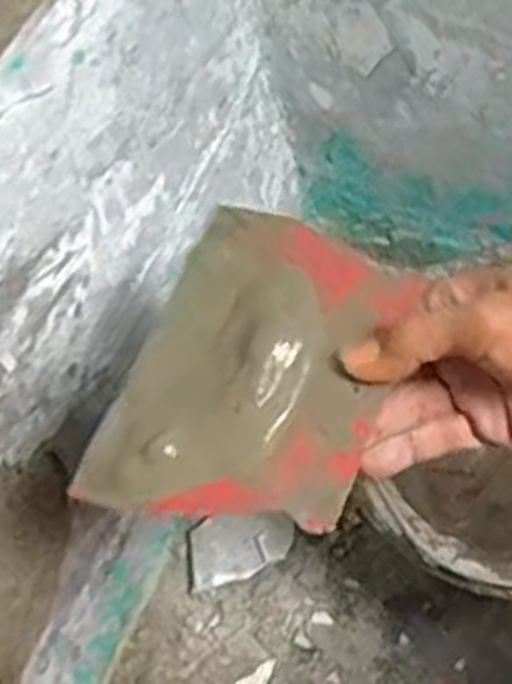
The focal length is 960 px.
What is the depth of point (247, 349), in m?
0.462
